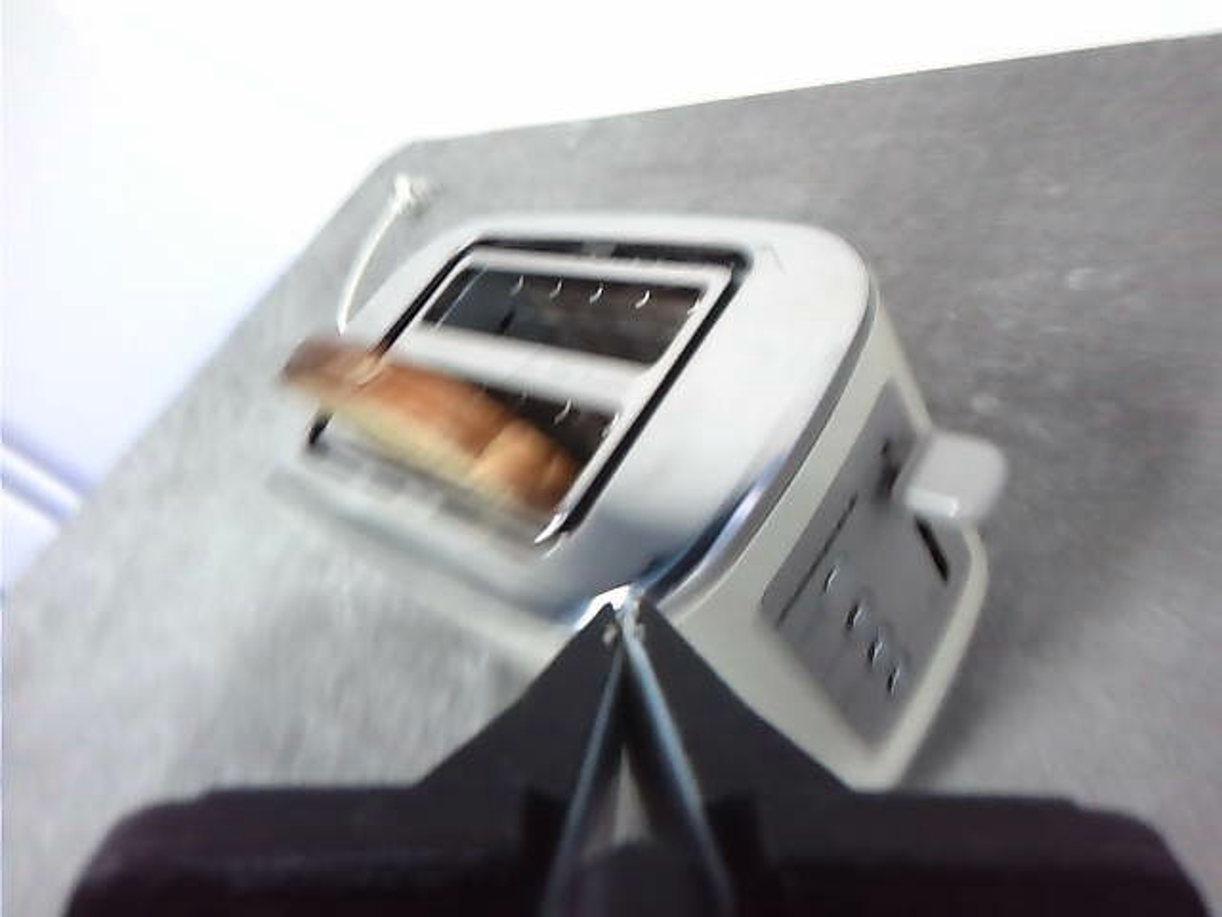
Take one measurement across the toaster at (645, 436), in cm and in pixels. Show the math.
Physical span ≈ 29.1 cm
Edges: (341, 323), (984, 562)
Span in pixels = √((984 − 341)² + (562 − 323)²) = 686 px
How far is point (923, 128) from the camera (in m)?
0.562
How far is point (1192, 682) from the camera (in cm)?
30.4
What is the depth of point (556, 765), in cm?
8.3
